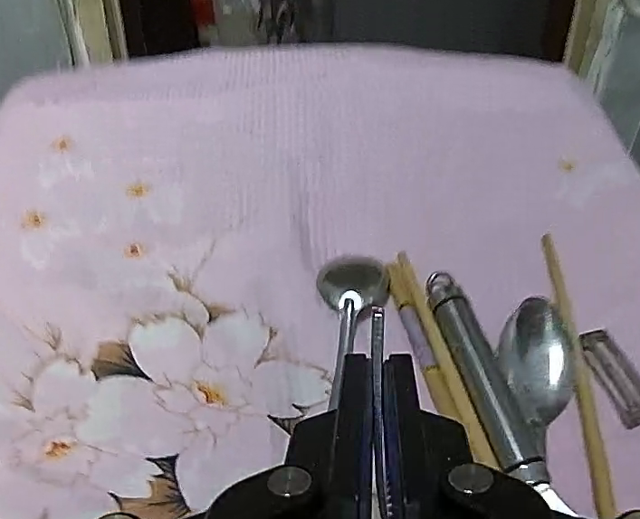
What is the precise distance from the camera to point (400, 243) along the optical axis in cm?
28.9

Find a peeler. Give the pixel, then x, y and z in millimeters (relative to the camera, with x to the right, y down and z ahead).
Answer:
(637,404), at (141, 68, 216)

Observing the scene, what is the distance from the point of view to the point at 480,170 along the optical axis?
1.084 ft

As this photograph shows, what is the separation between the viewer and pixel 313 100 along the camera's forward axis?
37.3cm

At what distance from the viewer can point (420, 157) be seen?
0.337 m

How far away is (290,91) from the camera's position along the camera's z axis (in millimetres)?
378

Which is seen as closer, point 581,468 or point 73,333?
point 581,468

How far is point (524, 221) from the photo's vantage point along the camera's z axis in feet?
0.984

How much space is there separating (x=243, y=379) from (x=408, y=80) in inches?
10.21

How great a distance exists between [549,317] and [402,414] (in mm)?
154

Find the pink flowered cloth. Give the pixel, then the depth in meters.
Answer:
(221, 178), 0.321 meters

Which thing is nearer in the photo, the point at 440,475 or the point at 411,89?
the point at 440,475

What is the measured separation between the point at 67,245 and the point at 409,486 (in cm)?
26.1

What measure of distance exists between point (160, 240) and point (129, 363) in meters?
0.074

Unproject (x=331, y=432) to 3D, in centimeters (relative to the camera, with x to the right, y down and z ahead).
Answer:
(0.2, 3.1, 9.6)

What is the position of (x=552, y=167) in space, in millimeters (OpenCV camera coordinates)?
(149, -58, 332)

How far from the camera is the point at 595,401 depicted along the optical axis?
0.217 metres

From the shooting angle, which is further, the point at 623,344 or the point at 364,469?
the point at 623,344

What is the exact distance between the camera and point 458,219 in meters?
0.301

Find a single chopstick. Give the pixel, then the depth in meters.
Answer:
[583,377], 0.224 meters

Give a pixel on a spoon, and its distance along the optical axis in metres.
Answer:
[348, 296], 0.262 metres
